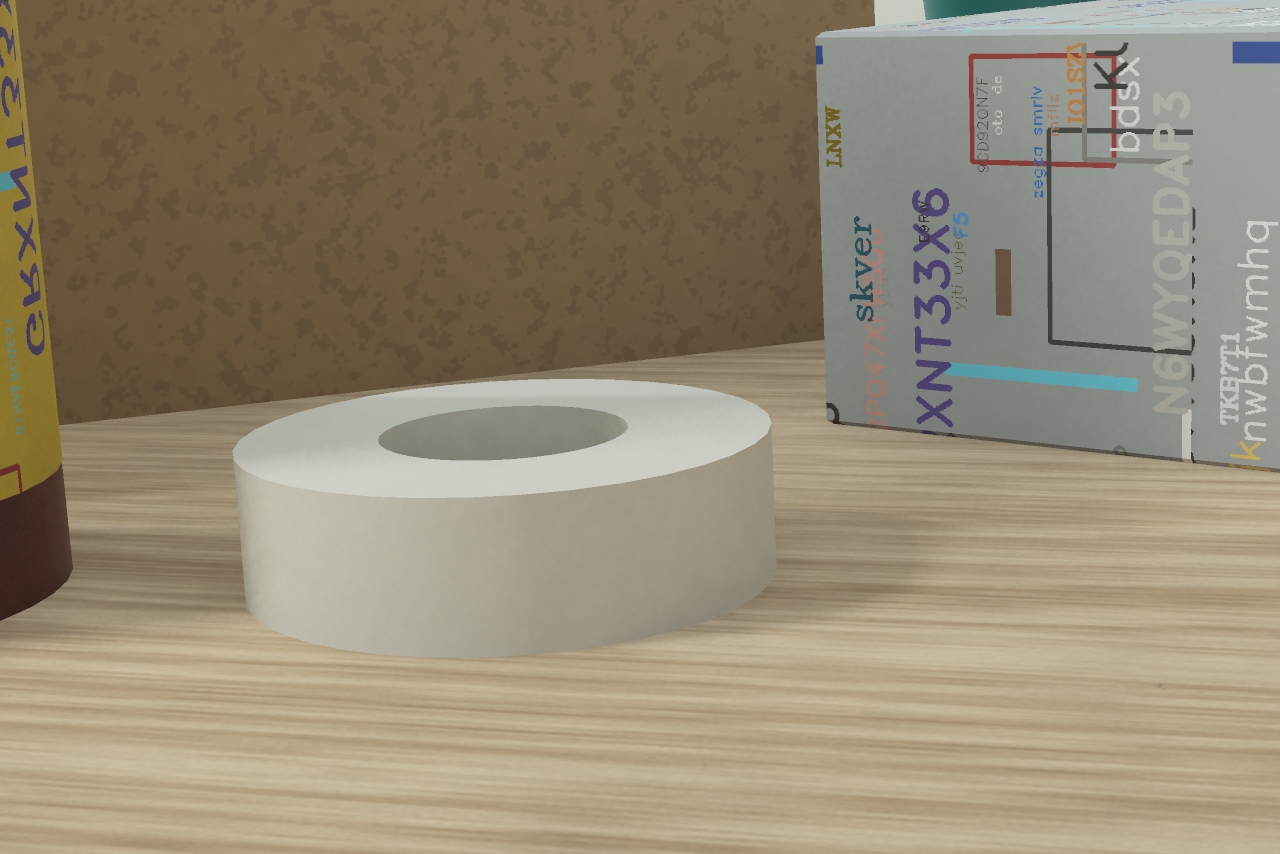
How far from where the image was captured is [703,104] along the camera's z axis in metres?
0.43

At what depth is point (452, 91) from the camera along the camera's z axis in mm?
415

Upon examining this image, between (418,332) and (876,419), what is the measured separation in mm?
98

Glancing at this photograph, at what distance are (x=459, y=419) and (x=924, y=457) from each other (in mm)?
81

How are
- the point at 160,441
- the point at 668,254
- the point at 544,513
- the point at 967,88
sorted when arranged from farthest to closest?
the point at 668,254
the point at 160,441
the point at 967,88
the point at 544,513

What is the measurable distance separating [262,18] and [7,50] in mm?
120

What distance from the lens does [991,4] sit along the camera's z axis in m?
0.67

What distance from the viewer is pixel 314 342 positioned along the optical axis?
41.5 centimetres

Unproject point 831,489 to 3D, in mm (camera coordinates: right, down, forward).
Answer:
(28, 9, 331)

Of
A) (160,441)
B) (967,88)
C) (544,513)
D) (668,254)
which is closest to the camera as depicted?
(544,513)

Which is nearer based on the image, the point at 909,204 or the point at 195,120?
the point at 909,204

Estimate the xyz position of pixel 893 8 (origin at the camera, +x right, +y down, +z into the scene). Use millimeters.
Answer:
(126, -207, 1123)

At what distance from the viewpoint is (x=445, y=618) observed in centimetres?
26.0

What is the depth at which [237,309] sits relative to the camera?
40.9 centimetres

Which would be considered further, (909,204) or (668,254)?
(668,254)

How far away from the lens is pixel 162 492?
1.143ft

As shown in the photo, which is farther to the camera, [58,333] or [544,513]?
[58,333]

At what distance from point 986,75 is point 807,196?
0.10 meters

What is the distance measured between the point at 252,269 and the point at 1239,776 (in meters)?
0.24

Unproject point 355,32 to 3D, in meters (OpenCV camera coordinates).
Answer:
(-0.051, -0.071, 0.407)

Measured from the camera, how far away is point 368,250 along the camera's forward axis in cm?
41.5

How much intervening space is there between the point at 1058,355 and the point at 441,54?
13.4 cm

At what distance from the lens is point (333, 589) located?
26.5 cm
